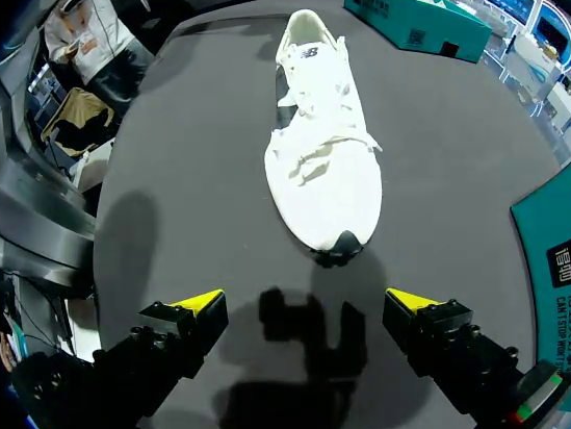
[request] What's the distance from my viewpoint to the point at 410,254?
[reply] 19.5 cm
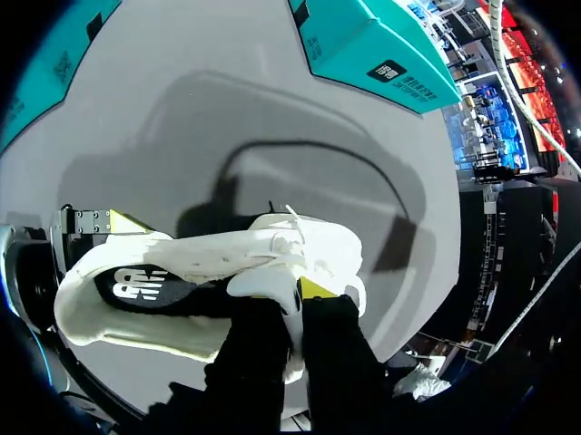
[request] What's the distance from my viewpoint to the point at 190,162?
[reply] 17.7 cm
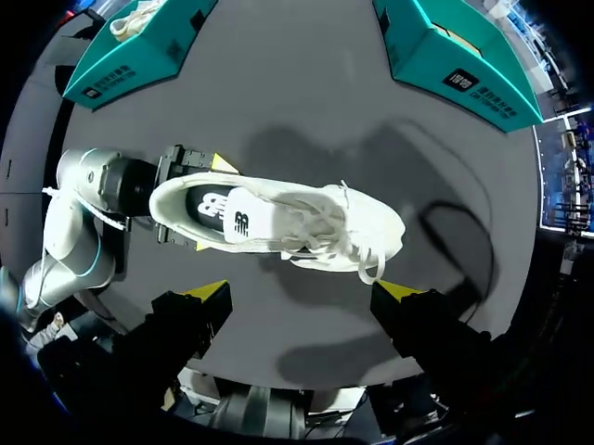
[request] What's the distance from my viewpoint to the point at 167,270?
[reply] 27.3 cm
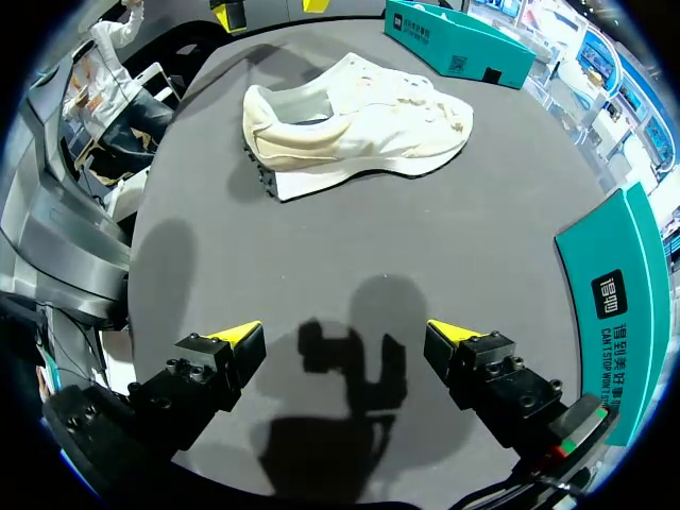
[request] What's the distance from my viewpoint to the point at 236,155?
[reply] 27.7 cm
